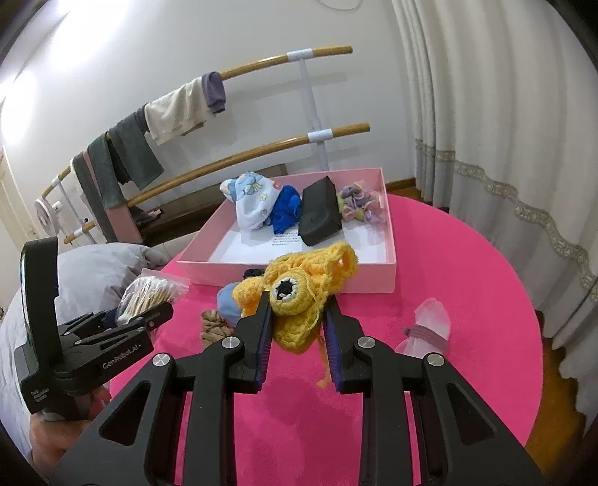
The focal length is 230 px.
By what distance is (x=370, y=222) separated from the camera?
1.095 feet

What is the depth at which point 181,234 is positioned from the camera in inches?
54.71

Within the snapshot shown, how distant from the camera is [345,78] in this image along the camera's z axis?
4.073 feet

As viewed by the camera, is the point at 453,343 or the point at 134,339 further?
the point at 453,343

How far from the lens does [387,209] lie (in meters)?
0.278

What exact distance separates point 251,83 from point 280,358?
59.70 inches

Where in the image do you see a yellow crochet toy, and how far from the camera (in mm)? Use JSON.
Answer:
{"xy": [299, 292], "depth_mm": 99}

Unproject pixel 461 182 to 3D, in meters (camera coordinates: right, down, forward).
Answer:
(0.949, -0.342, 1.050)

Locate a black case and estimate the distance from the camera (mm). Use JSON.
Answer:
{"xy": [320, 215], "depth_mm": 320}

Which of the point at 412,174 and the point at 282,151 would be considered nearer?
the point at 282,151

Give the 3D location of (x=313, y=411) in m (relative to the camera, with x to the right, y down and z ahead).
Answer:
(0.015, 0.149, 0.162)

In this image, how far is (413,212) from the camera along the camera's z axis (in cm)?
34.2

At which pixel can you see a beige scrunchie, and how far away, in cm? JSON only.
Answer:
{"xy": [213, 327], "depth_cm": 22.7}

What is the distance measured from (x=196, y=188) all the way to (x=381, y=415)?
175.4 cm

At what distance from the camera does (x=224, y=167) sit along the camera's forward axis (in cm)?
118.2

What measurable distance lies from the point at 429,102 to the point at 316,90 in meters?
0.731

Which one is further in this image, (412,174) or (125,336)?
(412,174)

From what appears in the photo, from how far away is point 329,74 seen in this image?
47.80 inches

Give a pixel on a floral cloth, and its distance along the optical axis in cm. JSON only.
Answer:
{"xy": [254, 202], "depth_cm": 37.4}

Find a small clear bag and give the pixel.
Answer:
(431, 326)

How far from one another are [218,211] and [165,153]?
54.01 inches

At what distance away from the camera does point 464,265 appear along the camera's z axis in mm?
236
